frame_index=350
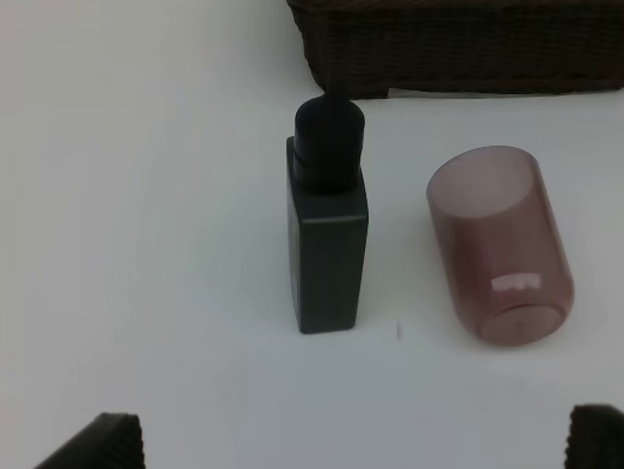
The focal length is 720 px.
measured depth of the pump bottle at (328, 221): 323 mm
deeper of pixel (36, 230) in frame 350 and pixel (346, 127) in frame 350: pixel (36, 230) in frame 350
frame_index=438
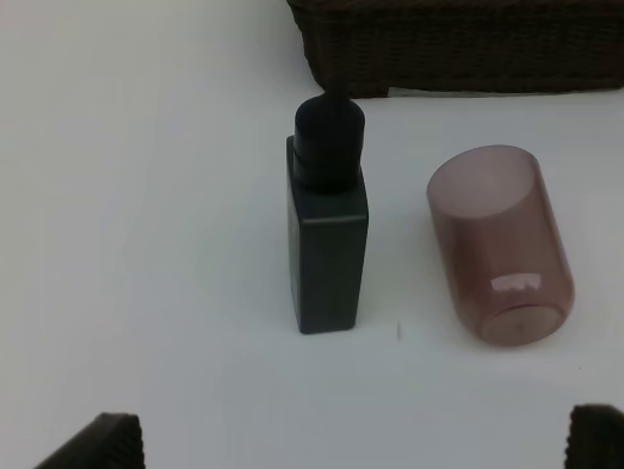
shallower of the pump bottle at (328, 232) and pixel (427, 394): the pump bottle at (328, 232)
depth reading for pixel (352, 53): 492 mm
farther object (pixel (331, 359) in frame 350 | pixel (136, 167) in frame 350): pixel (136, 167) in frame 350
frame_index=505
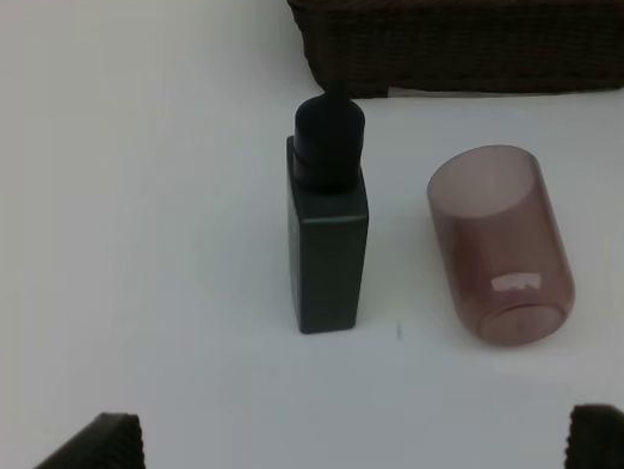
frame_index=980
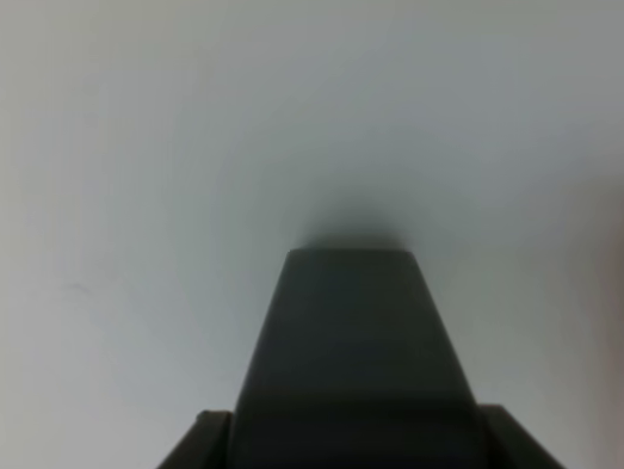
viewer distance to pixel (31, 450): 182 mm
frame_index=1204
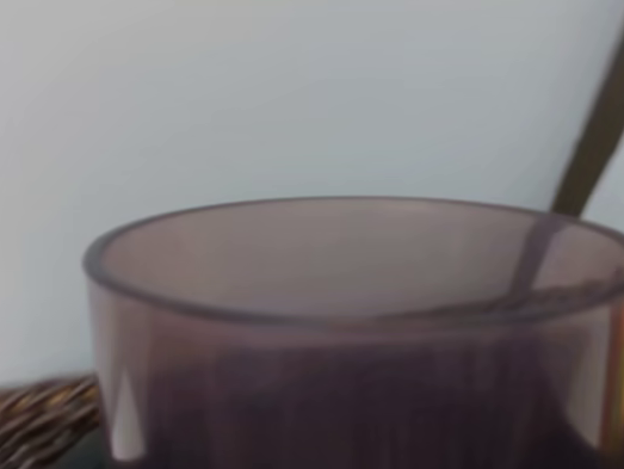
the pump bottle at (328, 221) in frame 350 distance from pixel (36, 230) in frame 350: 228 mm
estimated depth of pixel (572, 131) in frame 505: 522 mm
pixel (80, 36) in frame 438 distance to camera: 581 mm
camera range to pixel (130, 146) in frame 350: 510 mm
